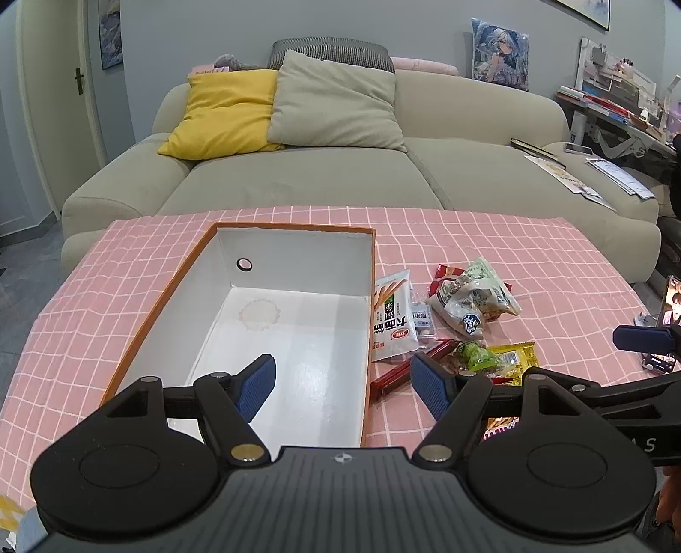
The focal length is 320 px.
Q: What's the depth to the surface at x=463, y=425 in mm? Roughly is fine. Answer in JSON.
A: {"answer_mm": 69}
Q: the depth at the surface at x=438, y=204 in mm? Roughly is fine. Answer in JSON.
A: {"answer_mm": 712}
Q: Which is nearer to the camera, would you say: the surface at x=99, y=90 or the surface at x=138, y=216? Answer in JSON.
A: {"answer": "surface at x=138, y=216"}
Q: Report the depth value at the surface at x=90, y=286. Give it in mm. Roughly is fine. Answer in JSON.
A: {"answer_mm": 450}
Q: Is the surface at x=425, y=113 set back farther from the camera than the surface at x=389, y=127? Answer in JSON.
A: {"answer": true}
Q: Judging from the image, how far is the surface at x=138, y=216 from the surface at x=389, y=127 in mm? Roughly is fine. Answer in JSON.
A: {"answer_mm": 788}
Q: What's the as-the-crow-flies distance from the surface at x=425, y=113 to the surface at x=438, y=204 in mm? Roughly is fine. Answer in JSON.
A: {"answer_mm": 636}
